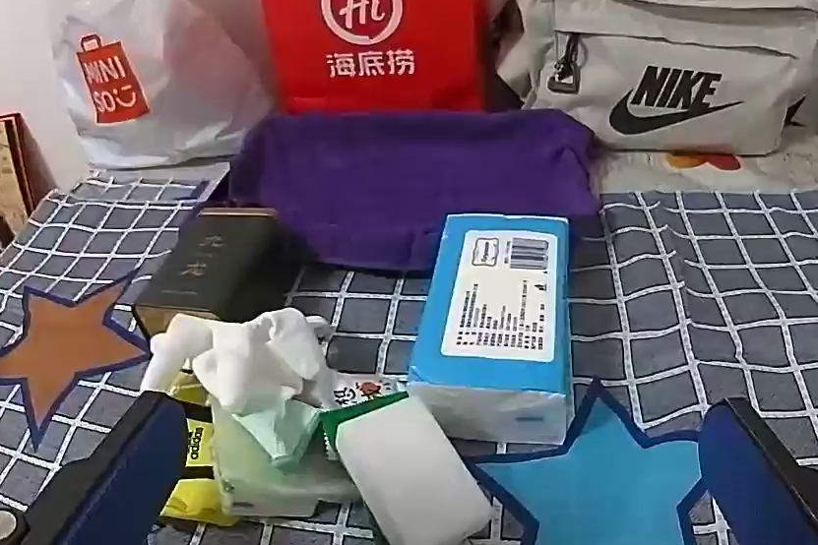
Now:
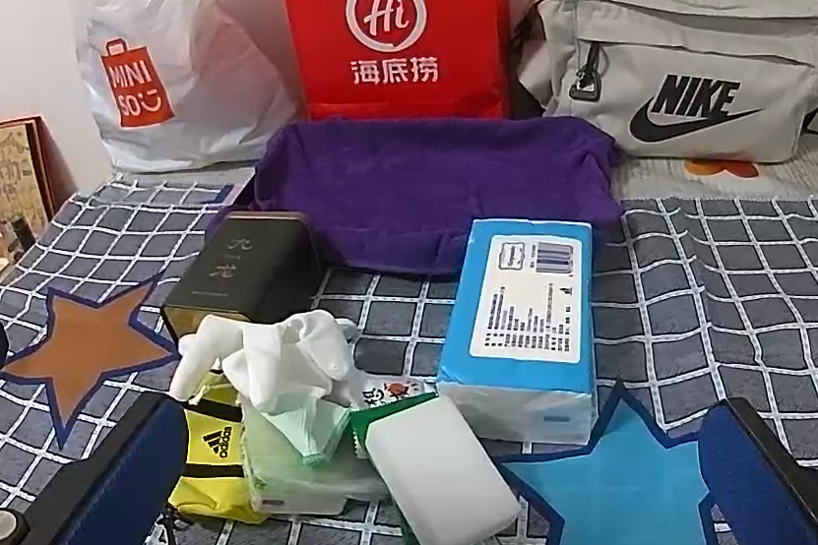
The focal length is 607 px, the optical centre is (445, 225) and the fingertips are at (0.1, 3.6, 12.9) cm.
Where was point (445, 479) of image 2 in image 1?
[416, 480]
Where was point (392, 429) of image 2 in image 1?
[362, 430]
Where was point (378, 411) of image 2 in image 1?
[349, 411]
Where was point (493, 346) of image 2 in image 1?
[465, 345]
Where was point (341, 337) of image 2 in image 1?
[311, 336]
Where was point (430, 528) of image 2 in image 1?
[401, 531]
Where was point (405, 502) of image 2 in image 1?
[375, 504]
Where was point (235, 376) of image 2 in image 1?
[205, 376]
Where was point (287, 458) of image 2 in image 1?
[257, 460]
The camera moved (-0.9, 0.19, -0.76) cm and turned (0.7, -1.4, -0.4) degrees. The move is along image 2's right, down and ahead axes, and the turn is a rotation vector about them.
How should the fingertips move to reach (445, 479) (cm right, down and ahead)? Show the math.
Same point in image 1: (416, 480)
Lens distortion: too large to triangulate
Depth by eye ≈ 29.2 cm
Right of the camera ≈ 0.0 cm
Down from the camera ≈ 13.0 cm
Offset = (right, down, depth) − fingertips = (0.0, 13.0, 29.2) − (0.1, 3.6, 12.9) = (-0.1, 9.4, 16.3) cm
Between the fingers? no
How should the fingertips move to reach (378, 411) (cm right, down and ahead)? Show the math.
Same point in image 1: (349, 411)
Lens distortion: too large to triangulate
Depth by eye ≈ 34.4 cm
Right of the camera ≈ -4.0 cm
Down from the camera ≈ 11.0 cm
Offset = (right, down, depth) − fingertips = (-4.0, 11.0, 34.4) − (0.1, 3.6, 12.9) = (-4.1, 7.4, 21.5) cm
Between the fingers? no
